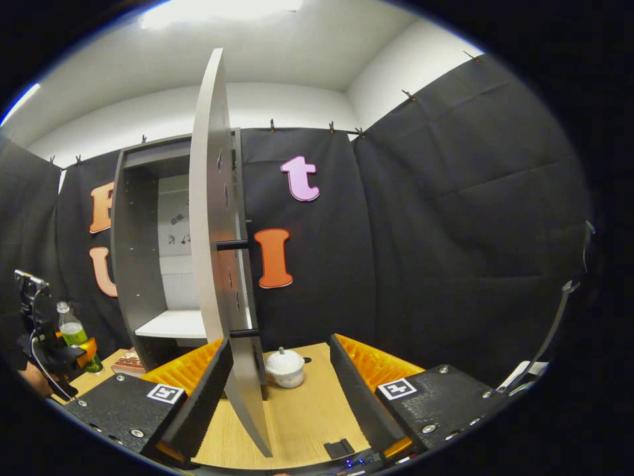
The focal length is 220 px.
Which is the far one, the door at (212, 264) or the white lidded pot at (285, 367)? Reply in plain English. The white lidded pot is the farther one.
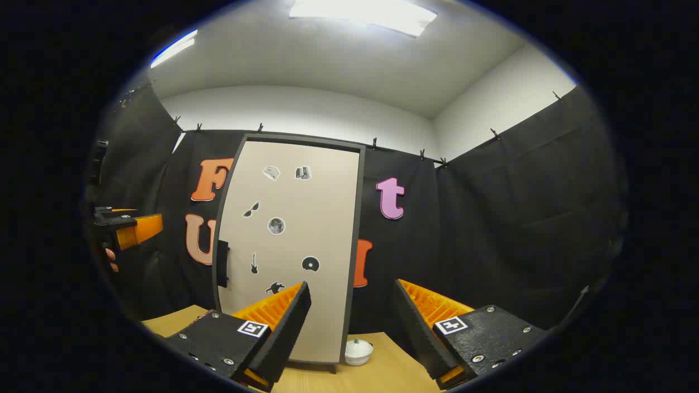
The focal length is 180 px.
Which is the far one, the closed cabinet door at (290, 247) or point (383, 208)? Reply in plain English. Point (383, 208) is the farther one.
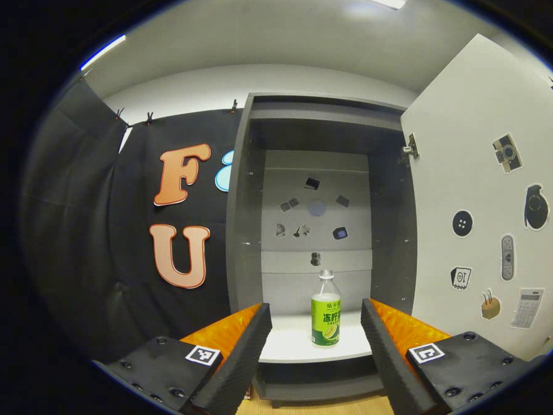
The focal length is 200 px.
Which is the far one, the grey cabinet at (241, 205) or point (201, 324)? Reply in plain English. Point (201, 324) is the farther one.
